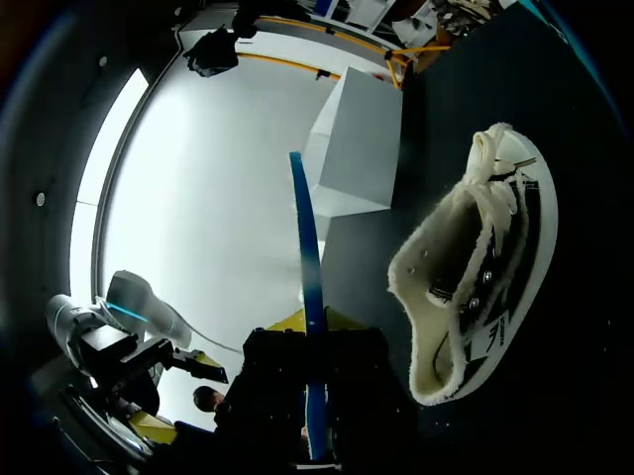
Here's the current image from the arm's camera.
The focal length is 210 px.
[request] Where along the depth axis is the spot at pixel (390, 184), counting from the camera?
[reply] It's about 365 mm away.
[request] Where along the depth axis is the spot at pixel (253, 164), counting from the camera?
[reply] It's about 1471 mm away.
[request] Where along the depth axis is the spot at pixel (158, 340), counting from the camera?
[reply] It's about 168 mm away.
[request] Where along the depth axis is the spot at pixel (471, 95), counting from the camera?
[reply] It's about 183 mm away.
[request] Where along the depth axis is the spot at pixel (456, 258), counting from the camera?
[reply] It's about 151 mm away.
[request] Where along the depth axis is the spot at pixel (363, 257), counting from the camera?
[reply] It's about 432 mm away.
